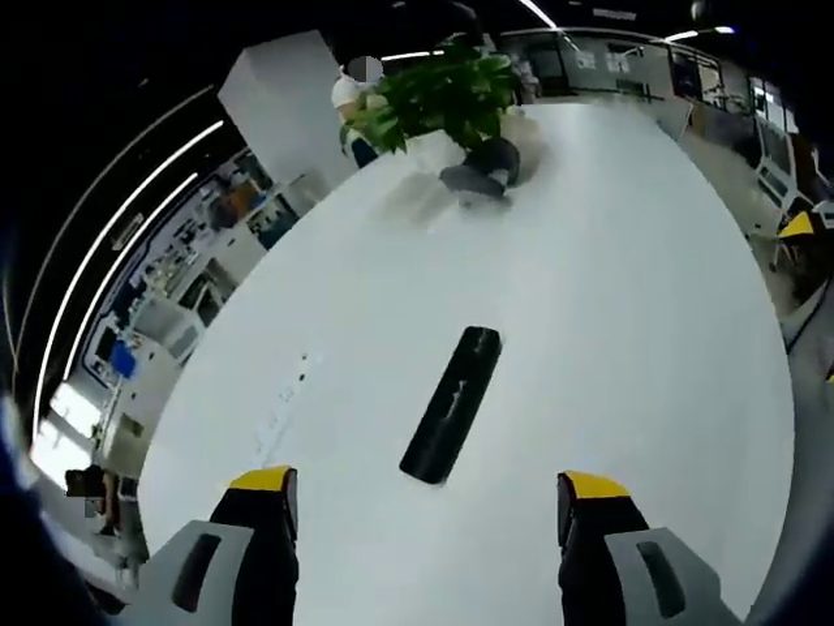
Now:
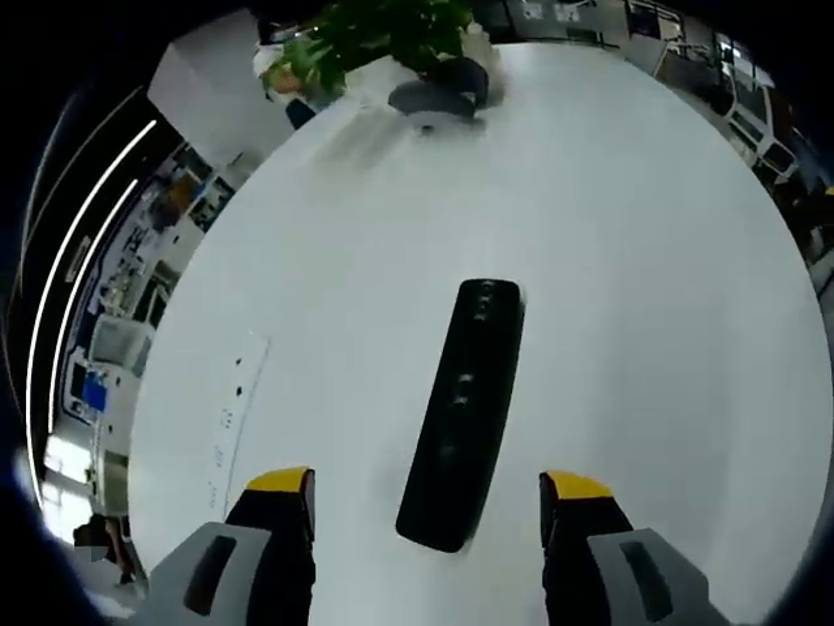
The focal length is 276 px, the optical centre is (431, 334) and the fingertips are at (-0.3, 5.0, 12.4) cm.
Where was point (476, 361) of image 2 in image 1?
[468, 374]
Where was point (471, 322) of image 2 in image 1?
[467, 352]
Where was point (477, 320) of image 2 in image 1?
[474, 351]
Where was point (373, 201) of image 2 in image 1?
[419, 257]
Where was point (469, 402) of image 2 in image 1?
[460, 397]
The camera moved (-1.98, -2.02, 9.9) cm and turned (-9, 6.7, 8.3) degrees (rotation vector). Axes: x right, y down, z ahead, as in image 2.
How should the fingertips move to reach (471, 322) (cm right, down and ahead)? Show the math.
Same point in image 1: (467, 352)
Lens distortion: small
Without the rotation = (467, 352) rotated by (9, -6.7, -8.3) degrees = (434, 306)
Disparity in x = 434 − 471 = -37 px
Pixels from centre = 434 − 431 = 3 px
Depth = (focal length × move right − pixels from centre × move ahead) / disparity = (276 × (-1.98) − 3 × 9.9) / (-37) = (-546.48 − 29.7) / (-37) = -576.18 / (-37) = 15.6 cm
Right of the camera = (x − centre x) × depth / focal length = (471 − 431) × 15.6 / 276 = 2.3 cm
Down from the camera = (y − centre y) × depth / focal length = (322 − 334) × 15.6 / 276 = -0.7 cm
Offset = (right, down, depth) − fingertips = (2.3, -0.7, 15.6) − (-0.3, 5.0, 12.4) = (2.6, -5.7, 3.2) cm
Between the fingers? no
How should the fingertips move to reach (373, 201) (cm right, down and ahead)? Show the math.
Same point in image 1: (419, 257)
Lens distortion: too large to triangulate
Depth by eye ≈ 26.3 cm
Right of the camera ≈ -6.1 cm
Down from the camera ≈ -14.1 cm
Offset = (right, down, depth) − fingertips = (-6.1, -14.1, 26.3) − (-0.3, 5.0, 12.4) = (-5.8, -19.1, 13.9) cm
Between the fingers? no
